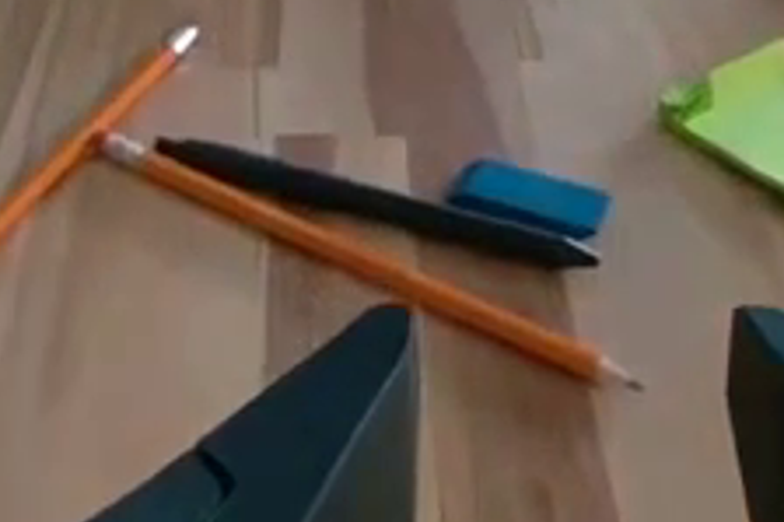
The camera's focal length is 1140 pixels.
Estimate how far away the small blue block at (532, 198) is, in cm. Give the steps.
Actual size ≈ 4.8 cm
Opposite edges: (460, 178), (605, 218)
Size in pixels = √((605 - 460)² + (218 - 178)²) = 150 px
Distance = focal length × actual size / size in pixels = 1140 × 4.8 / 150 = 36.5 cm
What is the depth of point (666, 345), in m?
0.33
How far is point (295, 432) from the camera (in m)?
0.08
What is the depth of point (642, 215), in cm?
37.3
